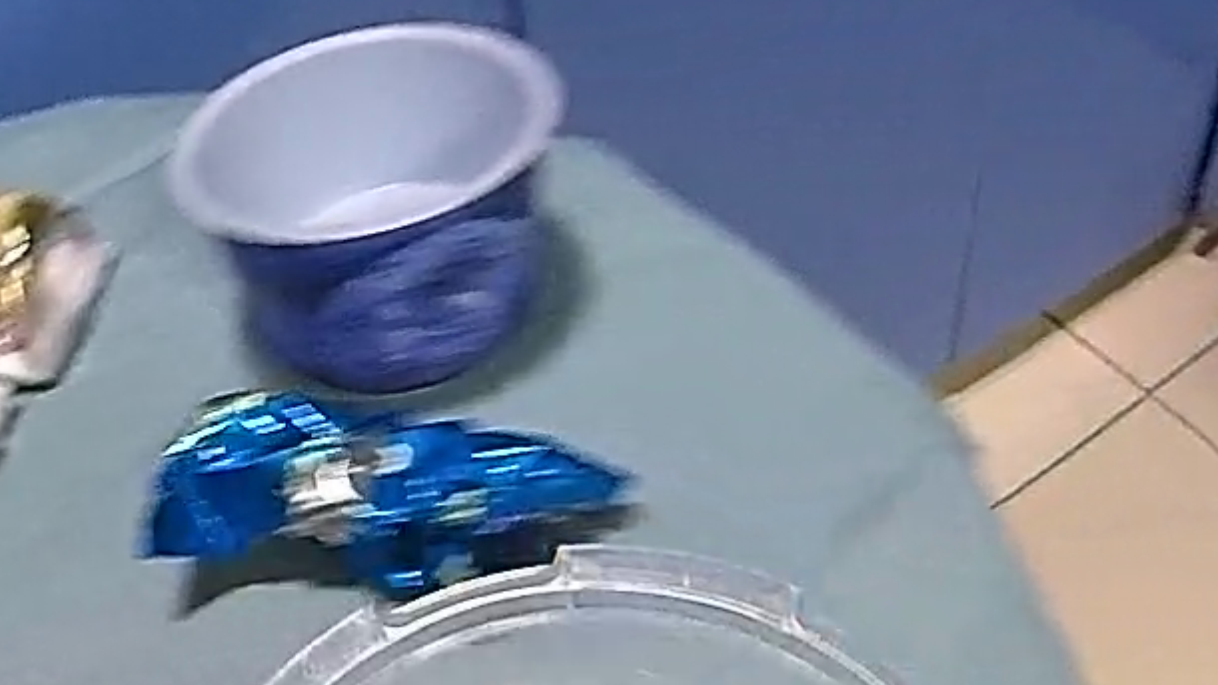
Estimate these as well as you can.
Quick check: is the blue cup less than 2 inches wide? Return a boolean.
=> False
Looking at the frame, which way is the blue foil wrapper from the blue cup, up or down?
=> Down.
Please say which way the blue cup must be moved horizontally for it to be centred in this photo.
=> Right.
Identify the direction, left or right, in which the blue foil wrapper must move to be horizontally centred in the picture.
=> Right.
